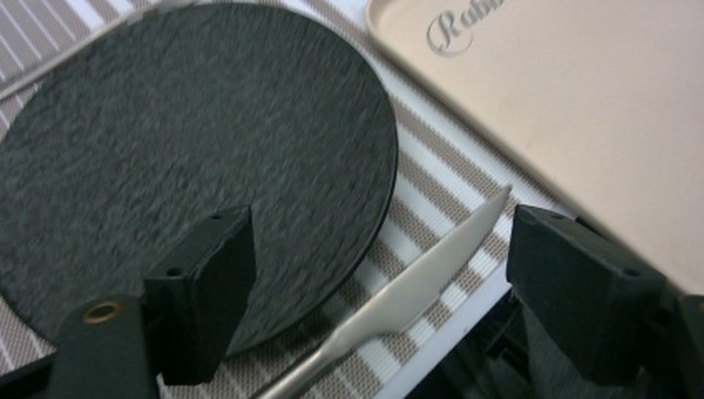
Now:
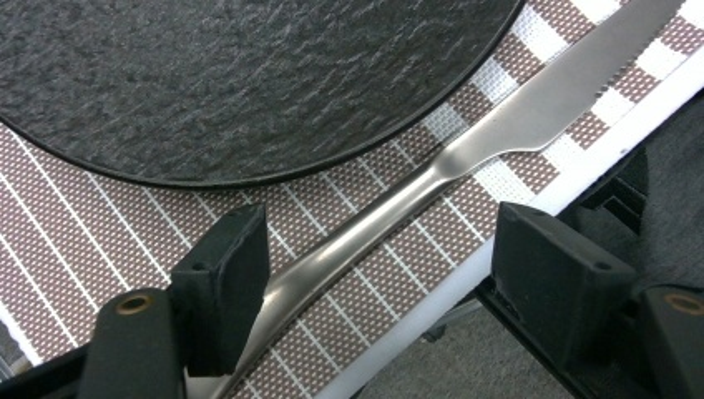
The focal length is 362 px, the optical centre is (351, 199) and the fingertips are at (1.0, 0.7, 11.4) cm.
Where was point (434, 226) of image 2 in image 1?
[327, 392]
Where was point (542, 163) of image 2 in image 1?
[406, 341]
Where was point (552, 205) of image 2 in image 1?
[413, 377]
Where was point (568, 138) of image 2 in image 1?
[425, 321]
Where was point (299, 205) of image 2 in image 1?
[233, 381]
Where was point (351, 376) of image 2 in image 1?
out of view
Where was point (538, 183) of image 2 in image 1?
[404, 357]
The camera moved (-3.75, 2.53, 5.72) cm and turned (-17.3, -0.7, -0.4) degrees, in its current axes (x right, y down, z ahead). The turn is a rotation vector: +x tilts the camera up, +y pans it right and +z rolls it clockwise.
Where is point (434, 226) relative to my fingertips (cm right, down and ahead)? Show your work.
Same point in image 1: (327, 392)
Lens distortion: small
Without the rotation = (327, 392) rotated by (17.3, 0.7, 0.4) degrees = (333, 268)
Parallax in x = 333 - 434 = -101 px
Pixels from centre = 333 - 351 = -18 px
Depth = (focal length * move right - pixels from centre * move ahead) / parallax = (362 * (-3.75) - (-18) * 5.72) / (-101) = (-1357.5 - (-102.96)) / (-101) = -1254.54 / (-101) = 12.4 cm
Right of the camera = (x - centre x) * depth / focal length = (434 - 351) * 12.4 / 362 = 2.8 cm
Down from the camera = (y - centre y) * depth / focal length = (226 - 199) * 12.4 / 362 = 0.9 cm
Offset = (right, down, depth) - fingertips = (2.8, 0.9, 12.4) - (1.0, 0.7, 11.4) = (1.8, 0.2, 1.0) cm
Between the fingers? maybe
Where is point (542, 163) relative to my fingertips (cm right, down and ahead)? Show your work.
Same point in image 1: (406, 341)
Lens distortion: small
Without the rotation = (406, 341) rotated by (17.3, 0.7, 0.4) degrees = (406, 226)
Parallax in x = 406 - 542 = -136 px
Pixels from centre = 406 - 351 = 55 px
Depth = (focal length * move right - pixels from centre * move ahead) / parallax = (362 * (-3.75) - 55 * 5.72) / (-136) = (-1357.5 - 314.6) / (-136) = -1672.1 / (-136) = 12.3 cm
Right of the camera = (x - centre x) * depth / focal length = (542 - 351) * 12.3 / 362 = 6.5 cm
Down from the camera = (y - centre y) * depth / focal length = (163 - 199) * 12.3 / 362 = -1.2 cm
Offset = (right, down, depth) - fingertips = (6.5, -1.2, 12.3) - (1.0, 0.7, 11.4) = (5.5, -1.9, 0.9) cm
Between the fingers? no
